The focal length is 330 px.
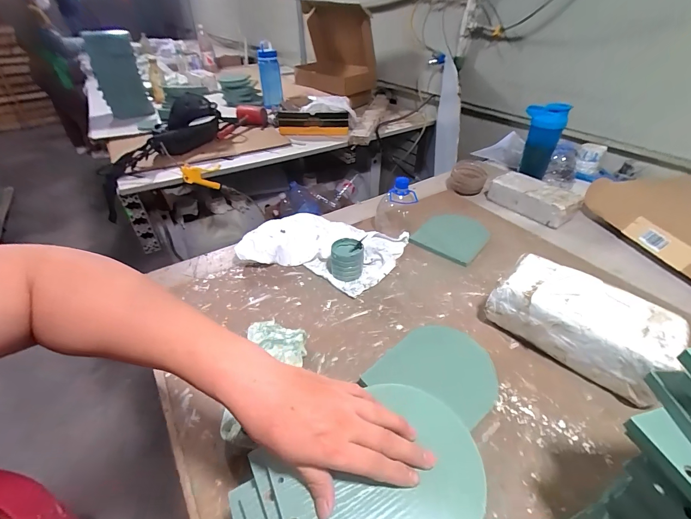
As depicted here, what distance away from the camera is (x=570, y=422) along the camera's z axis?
44.9 cm

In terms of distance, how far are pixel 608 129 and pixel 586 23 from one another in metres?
0.433

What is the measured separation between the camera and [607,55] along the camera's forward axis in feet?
3.667

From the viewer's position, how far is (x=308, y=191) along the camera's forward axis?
1.754 m

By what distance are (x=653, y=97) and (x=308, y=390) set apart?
5.240 feet

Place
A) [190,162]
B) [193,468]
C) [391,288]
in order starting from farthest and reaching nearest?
1. [190,162]
2. [391,288]
3. [193,468]

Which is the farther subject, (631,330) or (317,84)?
(317,84)

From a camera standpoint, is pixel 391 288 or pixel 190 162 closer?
pixel 391 288

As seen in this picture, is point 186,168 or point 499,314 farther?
point 186,168

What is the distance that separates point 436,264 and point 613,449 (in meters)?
0.403

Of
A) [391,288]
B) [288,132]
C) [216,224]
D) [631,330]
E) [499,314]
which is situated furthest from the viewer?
[216,224]

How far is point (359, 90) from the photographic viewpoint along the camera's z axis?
177.1 cm

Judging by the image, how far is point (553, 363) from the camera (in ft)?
1.722

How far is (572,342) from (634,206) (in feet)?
2.049

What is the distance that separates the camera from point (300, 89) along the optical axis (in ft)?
6.455

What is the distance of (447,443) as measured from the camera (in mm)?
297

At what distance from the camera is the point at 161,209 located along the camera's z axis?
1549mm

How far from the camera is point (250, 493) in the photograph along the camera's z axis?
0.288 metres

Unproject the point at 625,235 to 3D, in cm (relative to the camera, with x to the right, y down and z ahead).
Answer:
(66.9, -5.8, 77.6)

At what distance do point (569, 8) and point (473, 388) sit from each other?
1.255m

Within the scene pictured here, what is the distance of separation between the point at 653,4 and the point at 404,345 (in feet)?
4.315

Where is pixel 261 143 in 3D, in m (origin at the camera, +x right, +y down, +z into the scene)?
(-0.380, -0.527, 1.492)

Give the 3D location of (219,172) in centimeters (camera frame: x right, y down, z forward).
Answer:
(-47.3, -32.6, 123.3)
